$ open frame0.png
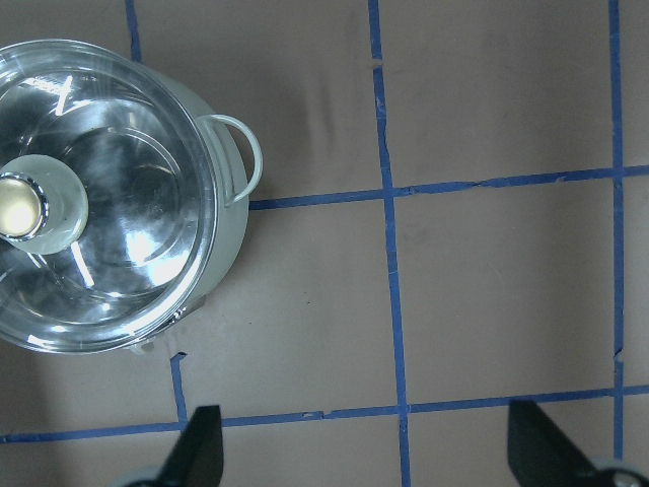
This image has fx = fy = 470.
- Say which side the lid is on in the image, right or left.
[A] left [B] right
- [A]
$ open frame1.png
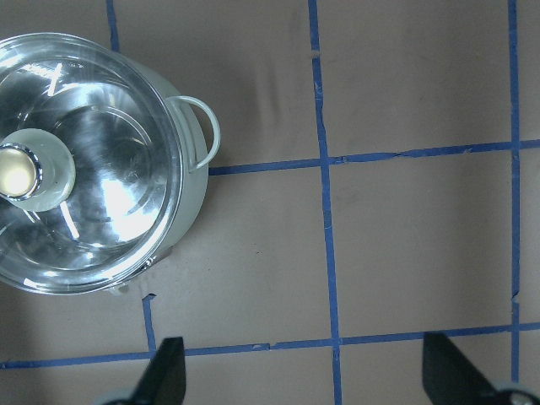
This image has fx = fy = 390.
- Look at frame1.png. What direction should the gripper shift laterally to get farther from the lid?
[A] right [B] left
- [A]
